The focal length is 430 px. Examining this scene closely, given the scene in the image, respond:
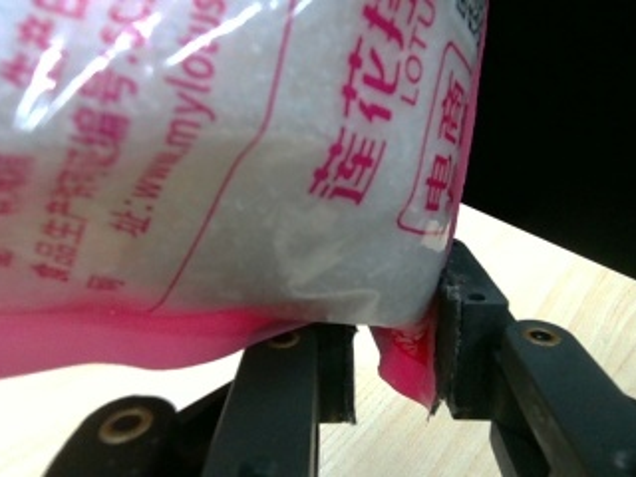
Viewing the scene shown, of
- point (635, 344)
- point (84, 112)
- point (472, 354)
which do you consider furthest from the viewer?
point (635, 344)

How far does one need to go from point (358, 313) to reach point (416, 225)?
0.018 meters

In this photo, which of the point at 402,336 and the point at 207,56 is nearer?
the point at 207,56

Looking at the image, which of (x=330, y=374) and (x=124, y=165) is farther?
(x=330, y=374)

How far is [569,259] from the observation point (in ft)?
0.928

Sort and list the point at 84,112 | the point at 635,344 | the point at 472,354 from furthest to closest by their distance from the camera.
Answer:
the point at 635,344 → the point at 472,354 → the point at 84,112

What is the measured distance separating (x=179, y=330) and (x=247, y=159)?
0.029 meters

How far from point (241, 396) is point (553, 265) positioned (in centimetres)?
26.9

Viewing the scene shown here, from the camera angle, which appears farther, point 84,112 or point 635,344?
point 635,344

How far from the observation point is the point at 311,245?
64mm

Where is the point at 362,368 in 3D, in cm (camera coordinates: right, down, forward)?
(1.8, 5.2, 17.2)

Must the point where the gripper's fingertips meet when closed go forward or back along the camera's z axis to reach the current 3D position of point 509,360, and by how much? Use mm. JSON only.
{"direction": "back", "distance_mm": 43}

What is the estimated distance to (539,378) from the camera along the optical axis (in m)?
0.060

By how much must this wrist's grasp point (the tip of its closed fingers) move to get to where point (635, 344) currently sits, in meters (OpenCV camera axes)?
(0.146, 0.049, 0.099)

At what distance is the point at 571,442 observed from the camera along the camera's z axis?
0.049 m

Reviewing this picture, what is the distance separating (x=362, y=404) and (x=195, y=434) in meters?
0.106

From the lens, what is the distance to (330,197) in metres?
0.061

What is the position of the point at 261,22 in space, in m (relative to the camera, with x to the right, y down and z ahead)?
(-0.007, -0.026, 0.052)

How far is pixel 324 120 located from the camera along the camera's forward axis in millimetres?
56

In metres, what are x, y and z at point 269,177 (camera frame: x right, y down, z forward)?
(-0.006, -0.008, 0.056)

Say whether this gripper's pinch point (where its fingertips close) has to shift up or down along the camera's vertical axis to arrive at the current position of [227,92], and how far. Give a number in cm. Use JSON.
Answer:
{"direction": "up", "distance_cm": 2.4}

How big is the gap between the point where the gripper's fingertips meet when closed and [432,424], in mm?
78

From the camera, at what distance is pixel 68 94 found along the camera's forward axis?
0.049 meters

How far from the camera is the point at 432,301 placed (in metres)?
0.083

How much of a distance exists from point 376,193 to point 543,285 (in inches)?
8.94

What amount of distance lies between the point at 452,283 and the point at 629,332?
0.203m

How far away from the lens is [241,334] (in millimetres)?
69
